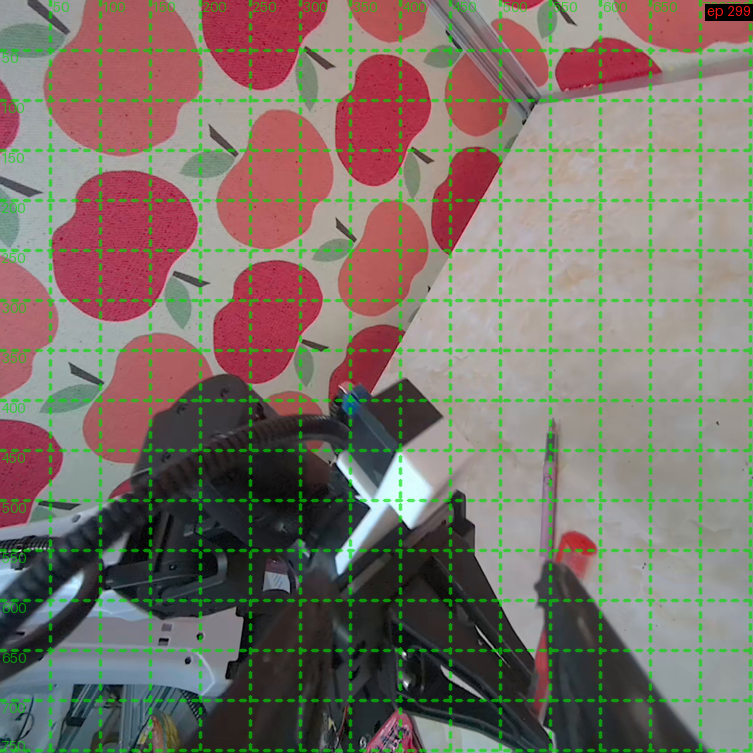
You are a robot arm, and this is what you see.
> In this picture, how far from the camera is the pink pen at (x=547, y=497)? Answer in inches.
~17.4 inches
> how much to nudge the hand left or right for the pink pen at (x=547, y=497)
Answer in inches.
4.3 inches right
